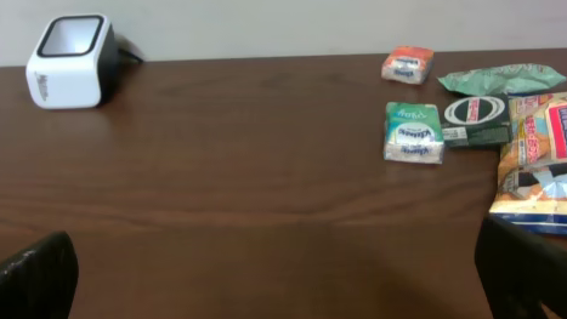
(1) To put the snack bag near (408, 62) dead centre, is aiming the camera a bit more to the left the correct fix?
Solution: no
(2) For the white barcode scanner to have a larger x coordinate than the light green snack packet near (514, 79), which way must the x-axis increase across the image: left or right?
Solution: left
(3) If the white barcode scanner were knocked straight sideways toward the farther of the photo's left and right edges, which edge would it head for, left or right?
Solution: right
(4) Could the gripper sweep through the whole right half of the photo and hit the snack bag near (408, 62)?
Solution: yes
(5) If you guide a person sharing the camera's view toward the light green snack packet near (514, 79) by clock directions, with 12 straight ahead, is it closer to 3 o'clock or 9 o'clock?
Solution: 3 o'clock
